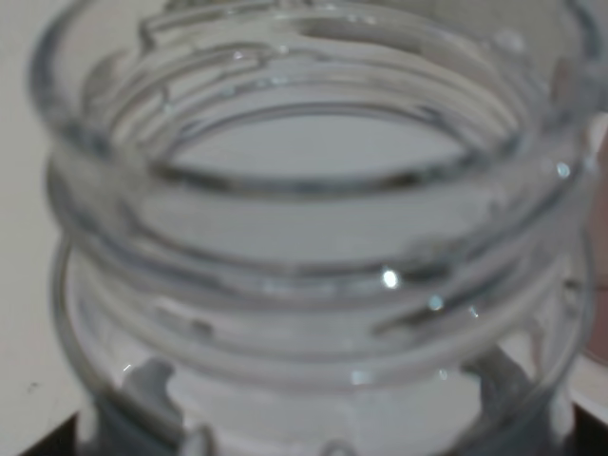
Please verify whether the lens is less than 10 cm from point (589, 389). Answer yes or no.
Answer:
no
